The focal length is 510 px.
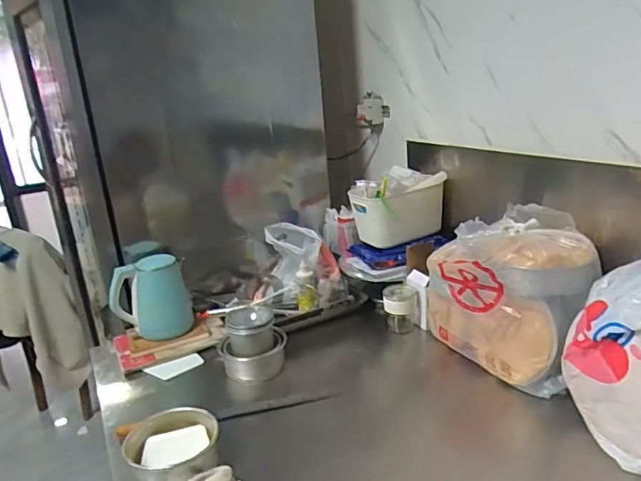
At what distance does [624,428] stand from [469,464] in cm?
38.1

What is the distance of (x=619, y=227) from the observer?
1060 mm

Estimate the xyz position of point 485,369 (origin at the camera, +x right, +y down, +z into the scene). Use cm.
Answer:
(36.2, 28.1, 111.0)

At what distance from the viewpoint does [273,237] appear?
4.792 ft

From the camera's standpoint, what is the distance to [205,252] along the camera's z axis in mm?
1635

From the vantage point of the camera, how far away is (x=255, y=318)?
120.9 cm

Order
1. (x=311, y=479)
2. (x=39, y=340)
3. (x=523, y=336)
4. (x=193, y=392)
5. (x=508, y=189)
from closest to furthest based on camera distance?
(x=311, y=479), (x=523, y=336), (x=193, y=392), (x=508, y=189), (x=39, y=340)

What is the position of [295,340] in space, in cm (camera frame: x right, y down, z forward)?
(-6.6, 26.2, 134.3)

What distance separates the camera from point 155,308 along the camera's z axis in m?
1.335

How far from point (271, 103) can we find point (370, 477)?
102.0cm

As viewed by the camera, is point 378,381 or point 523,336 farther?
point 378,381

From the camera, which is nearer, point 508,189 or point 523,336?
point 523,336

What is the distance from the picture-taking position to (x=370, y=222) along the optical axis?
140.9cm

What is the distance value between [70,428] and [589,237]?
2.396 metres

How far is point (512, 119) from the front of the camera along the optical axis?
3.860 ft

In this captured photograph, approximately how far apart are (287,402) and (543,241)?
0.631m

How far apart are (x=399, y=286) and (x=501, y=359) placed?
34.4cm

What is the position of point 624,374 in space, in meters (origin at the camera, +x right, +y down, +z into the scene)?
(0.495, 0.218, 0.822)

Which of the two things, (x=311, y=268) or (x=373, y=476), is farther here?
(x=311, y=268)

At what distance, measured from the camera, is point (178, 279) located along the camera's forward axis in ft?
4.418

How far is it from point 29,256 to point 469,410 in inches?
65.42

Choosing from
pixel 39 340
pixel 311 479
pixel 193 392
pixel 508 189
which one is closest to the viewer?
pixel 311 479

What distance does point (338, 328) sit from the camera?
55.55 inches
